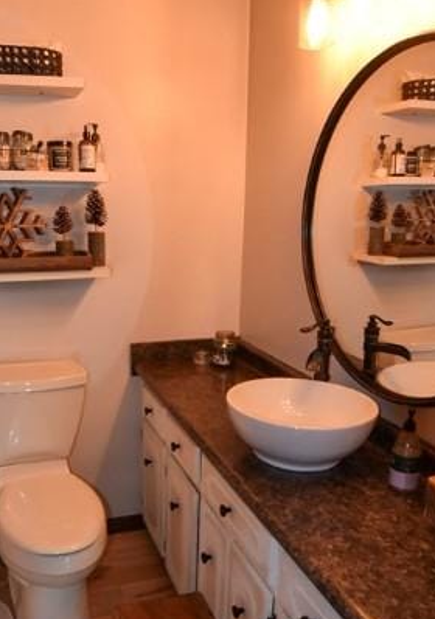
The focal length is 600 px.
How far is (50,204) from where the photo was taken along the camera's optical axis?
7.63ft

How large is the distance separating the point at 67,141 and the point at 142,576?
5.75ft

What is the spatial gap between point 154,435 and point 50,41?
1.53m

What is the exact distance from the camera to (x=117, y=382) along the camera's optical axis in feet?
8.37

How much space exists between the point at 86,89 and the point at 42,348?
1.02 metres

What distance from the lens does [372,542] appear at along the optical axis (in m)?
1.25

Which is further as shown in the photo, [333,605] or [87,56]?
[87,56]

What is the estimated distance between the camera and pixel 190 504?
1946 millimetres

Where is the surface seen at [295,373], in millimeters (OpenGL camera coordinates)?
(281, -240, -2213)

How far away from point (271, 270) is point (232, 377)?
45cm

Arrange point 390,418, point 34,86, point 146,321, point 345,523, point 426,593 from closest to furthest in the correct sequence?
point 426,593
point 345,523
point 390,418
point 34,86
point 146,321

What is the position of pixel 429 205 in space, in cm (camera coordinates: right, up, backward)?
(53, 25, -161)

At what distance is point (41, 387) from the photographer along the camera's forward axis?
220 centimetres

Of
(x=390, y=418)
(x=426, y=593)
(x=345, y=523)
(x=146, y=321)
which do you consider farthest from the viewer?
(x=146, y=321)

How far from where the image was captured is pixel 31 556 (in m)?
1.77

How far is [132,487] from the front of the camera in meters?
2.67

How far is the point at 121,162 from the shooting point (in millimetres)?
2422

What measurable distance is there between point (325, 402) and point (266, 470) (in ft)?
1.12

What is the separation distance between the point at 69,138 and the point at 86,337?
78 centimetres

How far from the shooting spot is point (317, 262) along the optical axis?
2.08 meters

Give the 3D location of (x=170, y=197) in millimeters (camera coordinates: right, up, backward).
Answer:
(-202, 451, -2522)

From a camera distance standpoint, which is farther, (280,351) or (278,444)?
(280,351)
